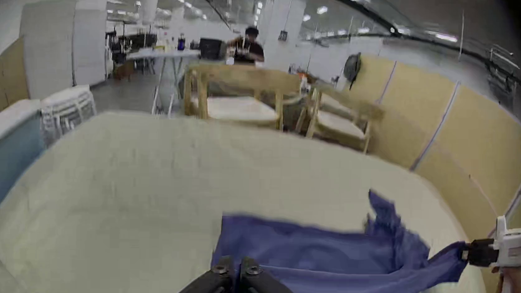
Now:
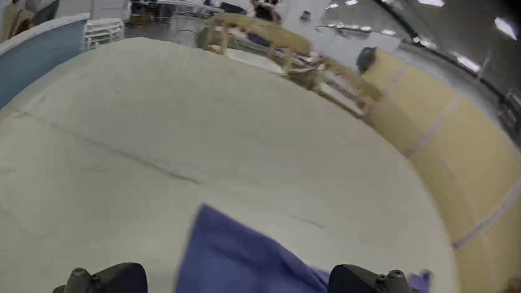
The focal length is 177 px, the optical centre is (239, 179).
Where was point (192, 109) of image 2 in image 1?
[160, 253]
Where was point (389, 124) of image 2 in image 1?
[392, 135]
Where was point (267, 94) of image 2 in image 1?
[256, 177]
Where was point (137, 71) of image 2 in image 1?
[97, 183]
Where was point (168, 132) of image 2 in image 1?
out of view
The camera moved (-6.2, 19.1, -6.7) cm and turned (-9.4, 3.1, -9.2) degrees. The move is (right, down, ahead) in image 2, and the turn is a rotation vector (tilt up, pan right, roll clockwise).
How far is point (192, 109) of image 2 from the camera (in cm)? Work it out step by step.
In image 1: (160, 253)
Lens distortion: too large to triangulate
Estimated depth ≈ 32.3 cm
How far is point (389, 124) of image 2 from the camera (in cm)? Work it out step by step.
In image 1: (392, 135)
Lens distortion: too large to triangulate
Estimated depth ≈ 153.7 cm
